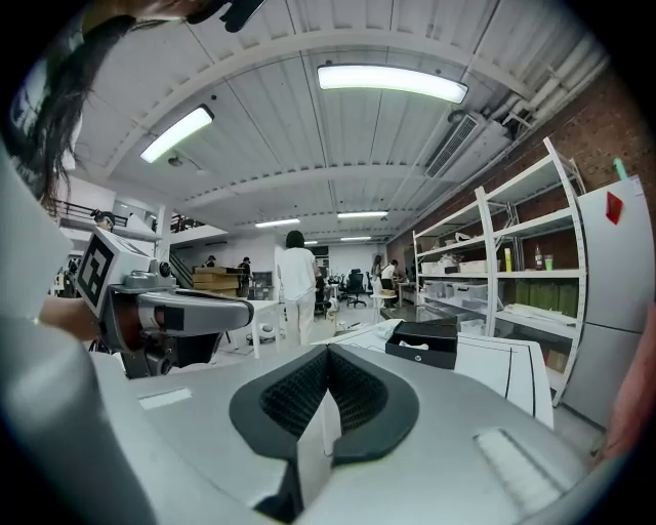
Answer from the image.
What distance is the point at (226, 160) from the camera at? 1.92 meters
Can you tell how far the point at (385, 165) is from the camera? 2.33 meters
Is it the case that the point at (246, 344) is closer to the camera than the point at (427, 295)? Yes
